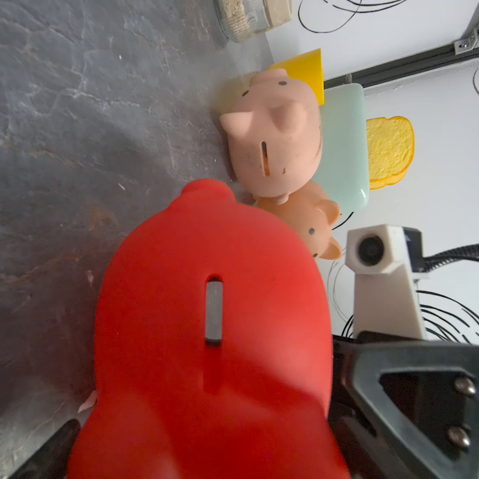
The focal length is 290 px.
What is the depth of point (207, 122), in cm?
27.7
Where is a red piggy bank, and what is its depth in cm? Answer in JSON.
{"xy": [206, 430], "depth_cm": 7.6}
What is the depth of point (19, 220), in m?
0.108
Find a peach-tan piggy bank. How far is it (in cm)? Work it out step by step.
Location: (271, 126)
Edge pixels: (236, 102), (315, 169)
Size in the image = sqrt((315 - 236)**2 + (169 - 102)**2) = 104 px
Real size ~ 10.3 cm
Depth = focal length * real size / size in the image = 290 * 10.3 / 104 = 28.7 cm
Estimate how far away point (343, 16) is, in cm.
57.8
